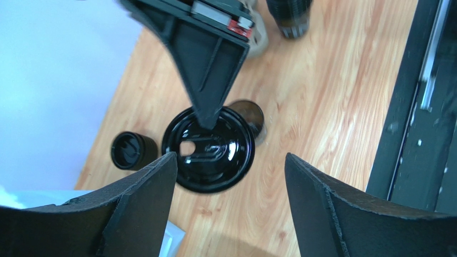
1. How much space is there between your fingertips and the small red-and-white label seen at [234, 23] in cm? A rough figure will do.
10 centimeters
